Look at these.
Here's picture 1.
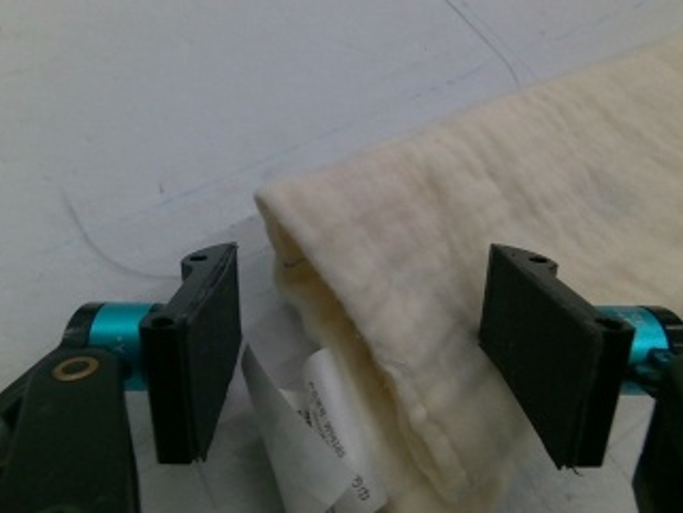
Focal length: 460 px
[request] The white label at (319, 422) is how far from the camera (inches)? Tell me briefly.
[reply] Maybe 3.3 in.
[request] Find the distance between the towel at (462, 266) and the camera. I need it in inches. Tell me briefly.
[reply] Maybe 4.0 in.
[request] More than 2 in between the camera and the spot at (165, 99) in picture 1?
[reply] yes
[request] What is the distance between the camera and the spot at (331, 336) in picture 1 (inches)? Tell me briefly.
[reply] Approximately 3.5 in.
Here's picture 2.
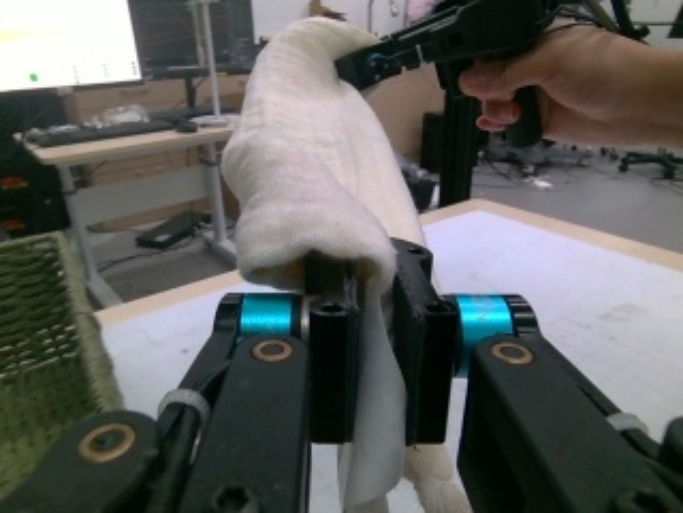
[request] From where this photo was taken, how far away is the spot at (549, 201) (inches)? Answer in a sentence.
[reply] I'd say 114.2 in.
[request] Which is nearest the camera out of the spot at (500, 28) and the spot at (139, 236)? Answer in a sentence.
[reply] The spot at (500, 28) is nearer the lens.
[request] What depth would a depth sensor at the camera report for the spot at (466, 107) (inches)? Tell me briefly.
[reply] 60.6 in.
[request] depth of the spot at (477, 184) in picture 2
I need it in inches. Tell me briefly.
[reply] Somewhere near 129.3 in.
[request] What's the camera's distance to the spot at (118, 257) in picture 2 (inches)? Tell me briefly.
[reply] Around 87.3 in.
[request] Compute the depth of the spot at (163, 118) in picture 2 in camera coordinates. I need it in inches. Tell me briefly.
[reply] Around 67.5 in.
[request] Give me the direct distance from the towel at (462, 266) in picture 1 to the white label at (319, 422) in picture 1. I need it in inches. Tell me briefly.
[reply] ~1.7 in
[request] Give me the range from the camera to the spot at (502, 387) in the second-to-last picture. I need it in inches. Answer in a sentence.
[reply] It's 3.6 in away.
